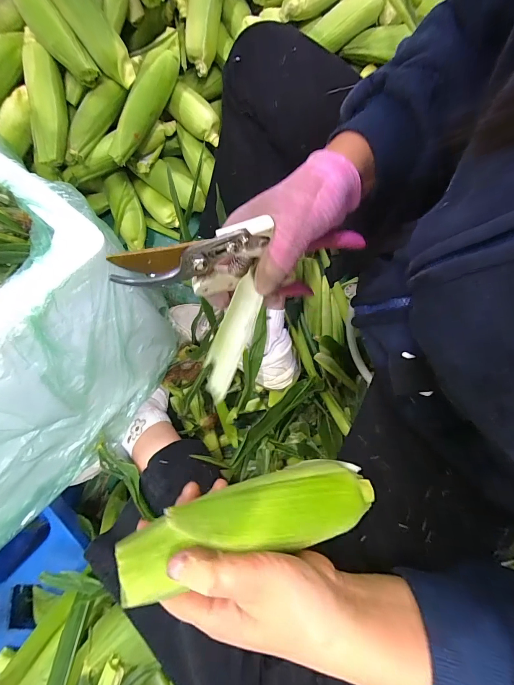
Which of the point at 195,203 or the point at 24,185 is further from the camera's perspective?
the point at 195,203

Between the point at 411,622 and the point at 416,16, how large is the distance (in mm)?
822

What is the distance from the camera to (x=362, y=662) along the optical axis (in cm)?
22.7

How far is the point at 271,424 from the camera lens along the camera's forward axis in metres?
0.549

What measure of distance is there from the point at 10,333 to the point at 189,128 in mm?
507

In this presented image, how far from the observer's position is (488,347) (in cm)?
18.4

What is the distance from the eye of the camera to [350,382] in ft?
2.069

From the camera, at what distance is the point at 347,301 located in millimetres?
644

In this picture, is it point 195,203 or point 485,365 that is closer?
point 485,365

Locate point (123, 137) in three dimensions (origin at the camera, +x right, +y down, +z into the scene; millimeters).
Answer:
(-230, -353, 498)

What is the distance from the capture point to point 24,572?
1.637ft

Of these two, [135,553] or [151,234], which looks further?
[151,234]

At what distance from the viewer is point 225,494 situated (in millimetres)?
263

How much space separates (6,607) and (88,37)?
33.41 inches

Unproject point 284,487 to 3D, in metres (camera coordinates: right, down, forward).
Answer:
(0.021, 0.114, 0.276)

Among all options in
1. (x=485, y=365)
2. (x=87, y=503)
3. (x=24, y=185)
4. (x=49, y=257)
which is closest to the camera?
(x=485, y=365)

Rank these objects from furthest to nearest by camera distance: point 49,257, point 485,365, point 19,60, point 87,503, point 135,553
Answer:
point 87,503
point 19,60
point 49,257
point 135,553
point 485,365

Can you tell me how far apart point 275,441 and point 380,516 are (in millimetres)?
200

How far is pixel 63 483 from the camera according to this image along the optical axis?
0.463m

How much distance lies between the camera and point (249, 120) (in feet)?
1.340

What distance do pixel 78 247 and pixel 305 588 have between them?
12.54 inches

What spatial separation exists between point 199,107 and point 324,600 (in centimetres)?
68.7

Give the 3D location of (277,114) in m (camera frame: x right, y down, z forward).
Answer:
(0.027, -0.305, 0.397)
